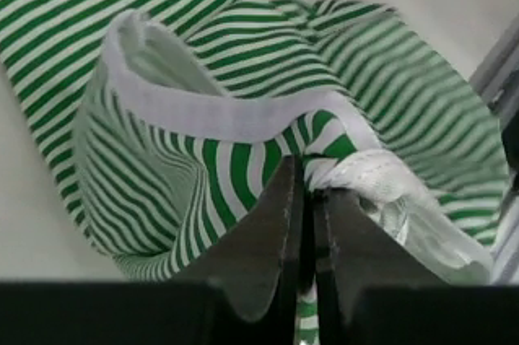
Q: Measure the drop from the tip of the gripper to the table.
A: ~27.3 centimetres.
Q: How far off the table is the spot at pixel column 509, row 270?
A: ~0.0 centimetres.
